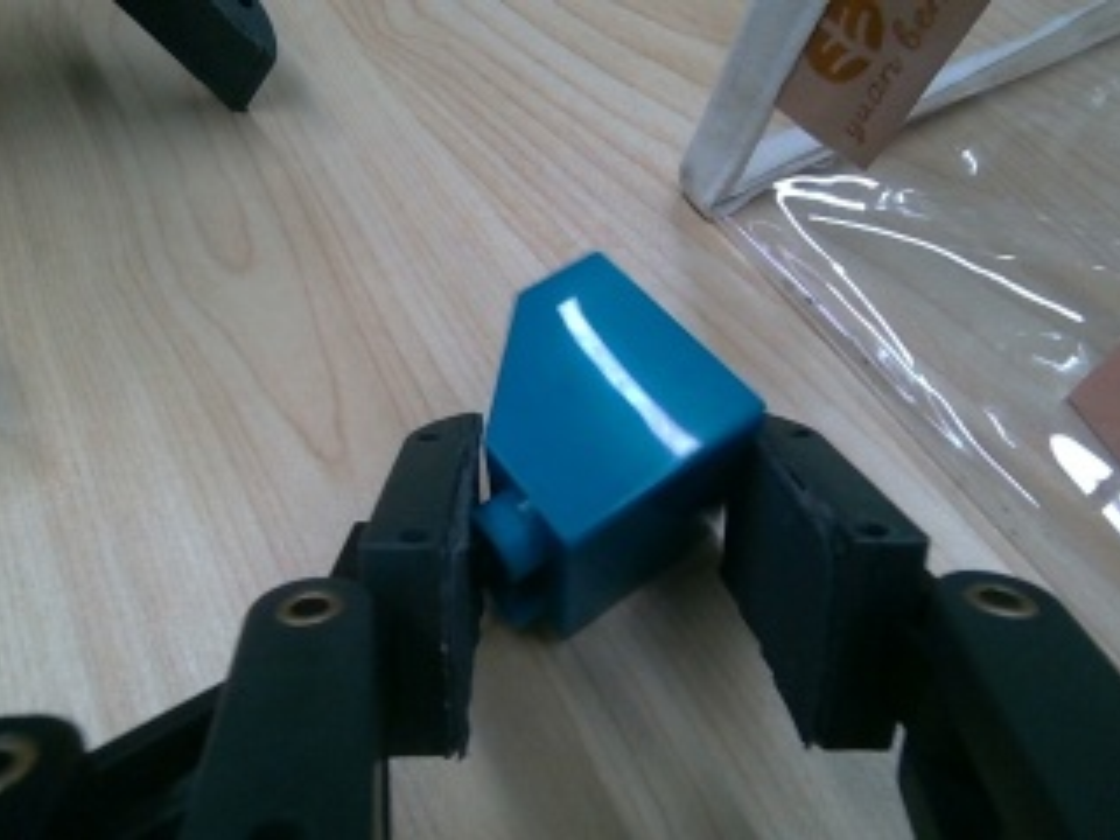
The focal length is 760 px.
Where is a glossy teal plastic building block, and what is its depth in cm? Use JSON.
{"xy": [628, 418], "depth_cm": 7.9}
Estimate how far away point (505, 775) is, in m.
0.095
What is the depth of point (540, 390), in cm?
8.2
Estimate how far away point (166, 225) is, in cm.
14.9
